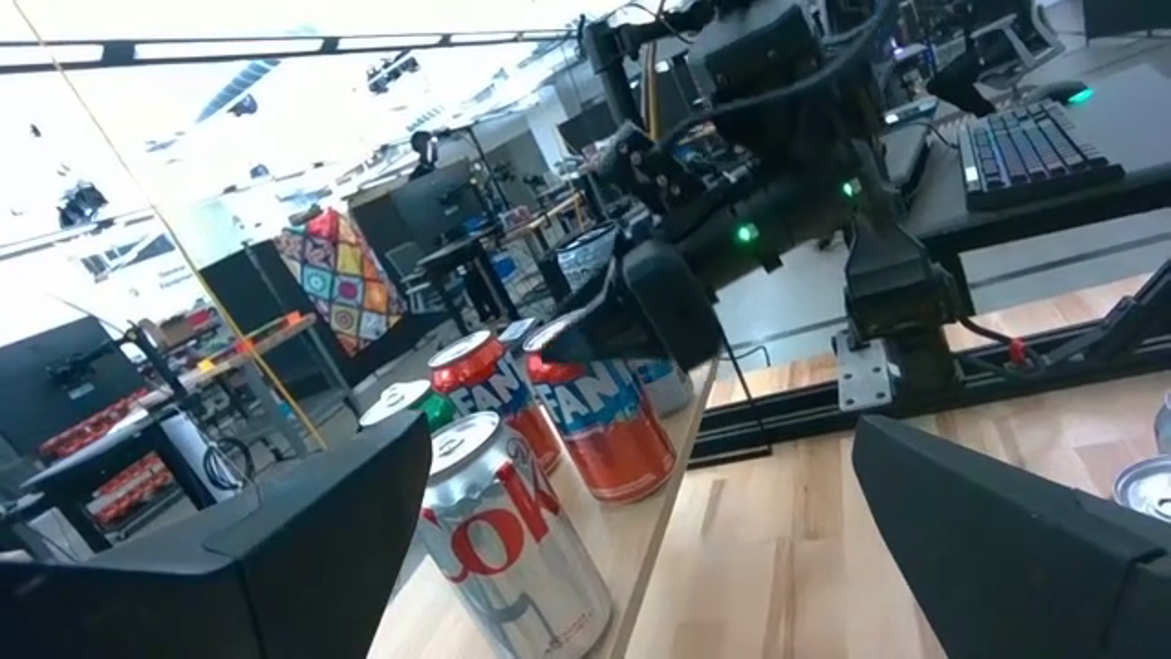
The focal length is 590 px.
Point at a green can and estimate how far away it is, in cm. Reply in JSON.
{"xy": [408, 394], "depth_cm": 39.7}
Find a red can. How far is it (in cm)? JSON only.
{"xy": [615, 440], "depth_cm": 37.6}
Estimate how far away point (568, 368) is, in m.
0.359
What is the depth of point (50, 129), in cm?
366.0
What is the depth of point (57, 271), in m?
3.665
